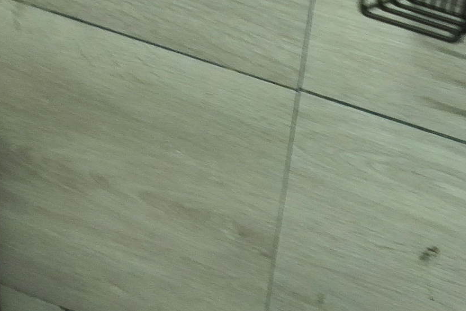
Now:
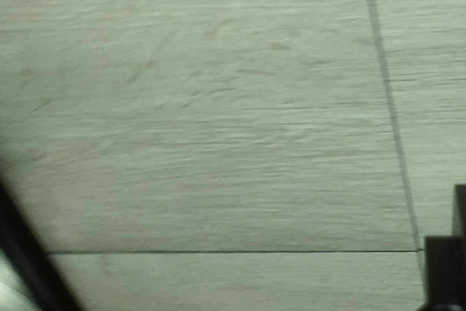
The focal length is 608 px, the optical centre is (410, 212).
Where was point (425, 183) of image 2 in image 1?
[324, 23]
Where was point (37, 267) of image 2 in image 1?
out of view
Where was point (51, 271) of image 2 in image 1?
out of view
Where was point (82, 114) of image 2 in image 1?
out of view
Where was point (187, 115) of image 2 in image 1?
out of view
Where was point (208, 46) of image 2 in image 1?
out of view
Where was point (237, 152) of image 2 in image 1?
out of view
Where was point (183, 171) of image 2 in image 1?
out of view
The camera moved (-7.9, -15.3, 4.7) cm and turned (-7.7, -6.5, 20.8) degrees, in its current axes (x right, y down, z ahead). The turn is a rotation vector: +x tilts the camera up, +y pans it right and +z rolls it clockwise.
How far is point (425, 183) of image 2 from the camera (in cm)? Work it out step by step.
In image 1: (324, 23)
Lens distortion: small
With the camera's turn undone = (324, 23) rotated by (7.7, 6.5, -20.8) degrees = (311, -33)
Shift in y = -33 - 183 = -216 px
Pixels from centre = -33 - 212 = -245 px
Depth = (focal length · move down - pixels from centre · move ahead) / shift = (608 · (-15.3) - (-245) · 4.7) / (-216) = (-9302.4 - (-1151.5)) / (-216) = -8150.9 / (-216) = 37.7 cm
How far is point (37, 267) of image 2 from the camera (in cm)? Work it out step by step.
In image 1: out of view, so can't triangulate
Estimated depth ≈ 47.1 cm
